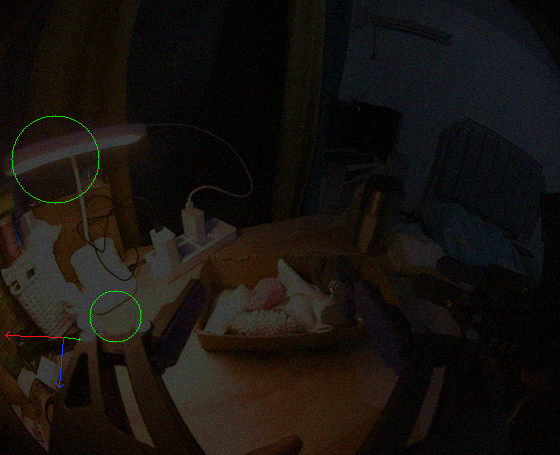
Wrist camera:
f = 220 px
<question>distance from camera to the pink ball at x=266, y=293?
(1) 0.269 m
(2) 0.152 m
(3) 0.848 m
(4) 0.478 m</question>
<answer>(1) 0.269 m</answer>
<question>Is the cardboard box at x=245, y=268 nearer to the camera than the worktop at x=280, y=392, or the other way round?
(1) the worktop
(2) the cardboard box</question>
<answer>(1) the worktop</answer>
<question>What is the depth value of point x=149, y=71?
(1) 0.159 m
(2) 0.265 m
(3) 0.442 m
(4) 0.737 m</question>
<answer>(3) 0.442 m</answer>
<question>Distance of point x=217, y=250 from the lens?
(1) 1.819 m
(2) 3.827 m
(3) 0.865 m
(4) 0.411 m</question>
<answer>(4) 0.411 m</answer>
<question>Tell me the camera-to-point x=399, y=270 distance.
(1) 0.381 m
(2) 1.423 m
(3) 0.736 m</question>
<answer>(1) 0.381 m</answer>
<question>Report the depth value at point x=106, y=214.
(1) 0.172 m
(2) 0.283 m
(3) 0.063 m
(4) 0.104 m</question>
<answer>(2) 0.283 m</answer>
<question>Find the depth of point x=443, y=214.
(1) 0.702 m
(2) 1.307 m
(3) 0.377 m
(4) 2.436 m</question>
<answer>(2) 1.307 m</answer>
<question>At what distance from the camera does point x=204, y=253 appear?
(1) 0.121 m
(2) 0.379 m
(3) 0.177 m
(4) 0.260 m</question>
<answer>(2) 0.379 m</answer>
